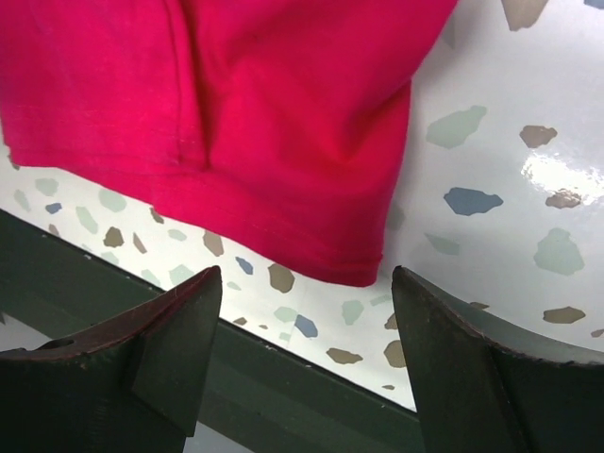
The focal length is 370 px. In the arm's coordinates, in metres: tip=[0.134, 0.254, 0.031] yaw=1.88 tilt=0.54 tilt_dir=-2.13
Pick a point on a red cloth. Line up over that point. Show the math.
Red cloth: at (250, 117)
Spot straight below the gripper: (313, 266)
Error right in the image ≈ -0.028 m
Error up in the image ≈ 0.058 m
Image right, in the arm's axes = (cos(yaw), sin(yaw)) = (cos(1.88), sin(1.88)) = (-0.304, 0.953)
Image up, in the arm's axes = (-sin(yaw), cos(yaw)) = (-0.953, -0.304)
Move = error right * image right + error up * image up = -0.028 * (-0.304, 0.953) + 0.058 * (-0.953, -0.304) = (-0.047, -0.044) m
Target = tip + move = (0.134, 0.254) + (-0.047, -0.044) = (0.087, 0.210) m
Distance to move = sqrt((-0.047)^2 + (-0.044)^2) = 0.064 m
Already lined up (within 0.02 m)? 0.064 >= 0.02, so no
